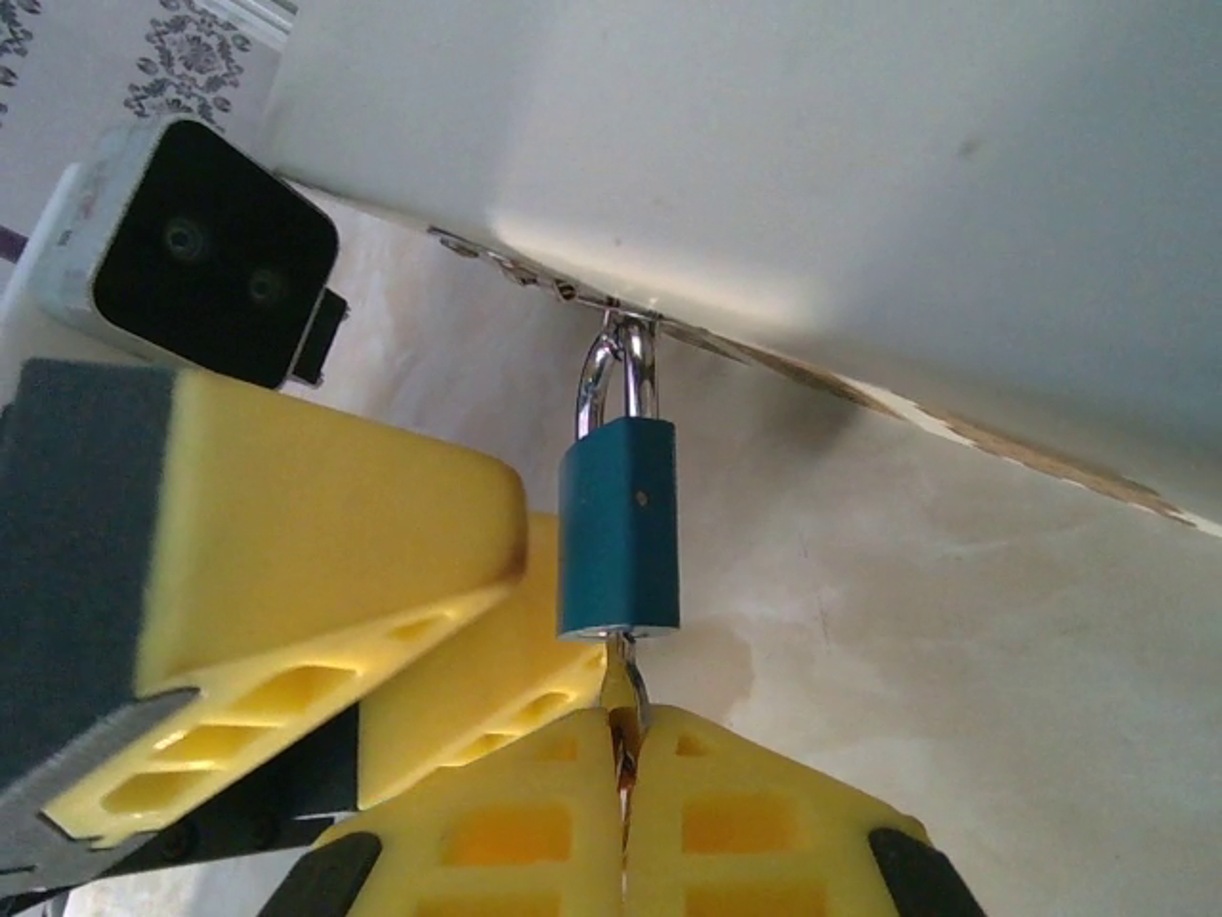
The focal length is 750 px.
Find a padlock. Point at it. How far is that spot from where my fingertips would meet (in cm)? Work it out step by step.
Where the fingertips would meet: pixel (616, 750), depth: about 9.3 cm
Padlock: pixel (617, 472), depth: about 8.9 cm
Forward = object depth - fingertip depth = 8.9 - 9.3 = -0.4 cm
Right of the fingertips: about 0.0 cm
Down from the fingertips: about -3.5 cm
Total distance = sqrt(forward^2 + right^2 + down^2) = sqrt((-0.4)^2 + 0.0^2 + (-3.5)^2) = 3.5 cm
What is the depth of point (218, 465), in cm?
7.6
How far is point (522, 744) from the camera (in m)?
0.08
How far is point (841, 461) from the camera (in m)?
0.13
